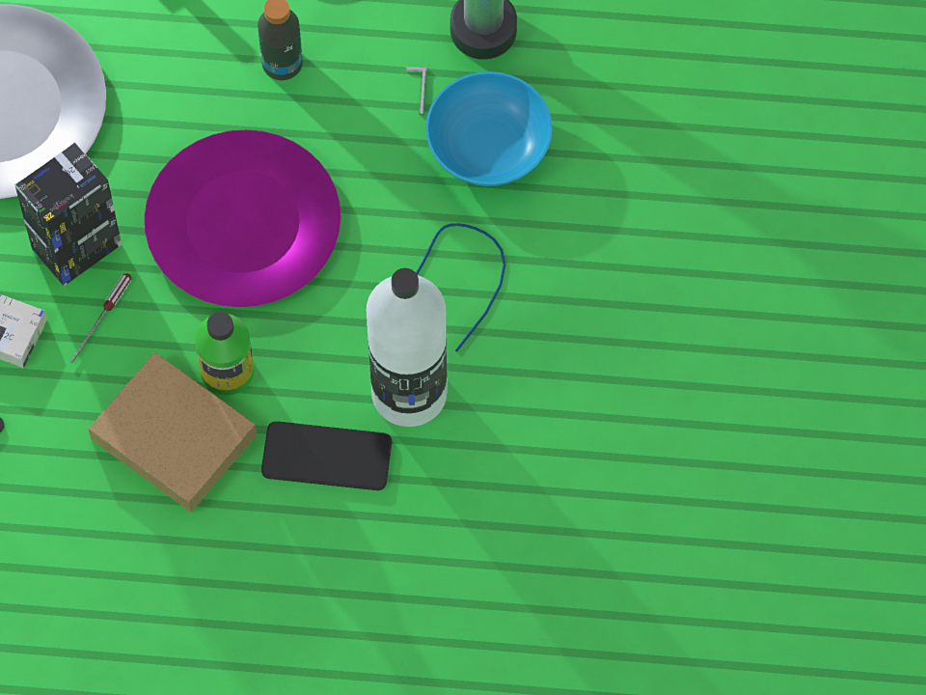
- How far does the camera sit from the hex key at (422, 86)? Reply in plain English.
- Maybe 4.25 m.
- What is the distance between the camera and the phone at (326, 456)? Reply in plain English.
- Maybe 4.06 m.
- Estimate the real-world distance between the point at (166, 217) and the hex key at (422, 86). Reply in plain English.
- Close to 0.35 m.
- Compute the depth of the box at (68, 213) in camera coordinates. Reply in plain English.
- 4.01 m or so.
- Estimate how far from the lens the plate at (242, 218) is. Reply in plain English.
- About 4.18 m from the camera.
